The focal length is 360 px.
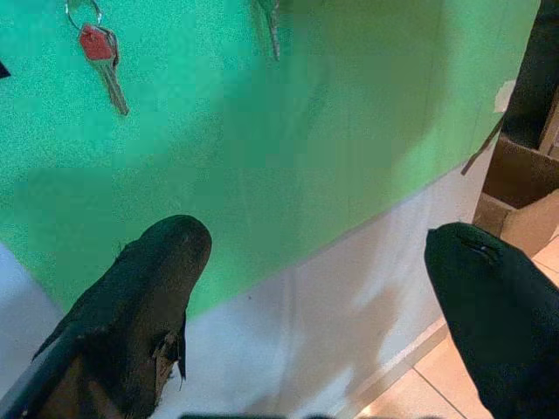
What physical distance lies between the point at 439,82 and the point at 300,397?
1.909 feet

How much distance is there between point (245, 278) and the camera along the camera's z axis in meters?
0.383

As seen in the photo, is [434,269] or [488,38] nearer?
[434,269]

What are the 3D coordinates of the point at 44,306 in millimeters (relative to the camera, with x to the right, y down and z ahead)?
(-180, 74, 268)

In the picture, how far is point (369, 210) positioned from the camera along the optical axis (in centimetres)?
45.5

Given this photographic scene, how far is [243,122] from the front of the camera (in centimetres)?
28.6

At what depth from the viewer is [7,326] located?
26.0 cm

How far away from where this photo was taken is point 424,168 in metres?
0.481

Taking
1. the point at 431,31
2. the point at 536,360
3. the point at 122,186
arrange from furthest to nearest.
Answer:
the point at 431,31, the point at 122,186, the point at 536,360

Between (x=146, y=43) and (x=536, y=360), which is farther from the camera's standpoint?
(x=146, y=43)

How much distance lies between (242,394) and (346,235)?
280 millimetres

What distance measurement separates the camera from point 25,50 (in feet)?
0.619

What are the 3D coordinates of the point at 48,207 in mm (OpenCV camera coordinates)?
(-155, -1, 234)

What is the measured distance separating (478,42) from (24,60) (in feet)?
1.454

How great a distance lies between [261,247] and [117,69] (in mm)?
215

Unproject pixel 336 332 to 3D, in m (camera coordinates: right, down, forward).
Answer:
(0.090, 0.205, 0.591)

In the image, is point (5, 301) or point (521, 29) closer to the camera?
point (5, 301)

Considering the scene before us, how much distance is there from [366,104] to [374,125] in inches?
1.21

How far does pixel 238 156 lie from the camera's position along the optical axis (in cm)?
30.0

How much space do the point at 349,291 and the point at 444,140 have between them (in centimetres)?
25.6

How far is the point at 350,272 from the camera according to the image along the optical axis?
51.3 cm

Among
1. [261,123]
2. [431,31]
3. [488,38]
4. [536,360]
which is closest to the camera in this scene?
[536,360]

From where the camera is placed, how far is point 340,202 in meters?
0.411
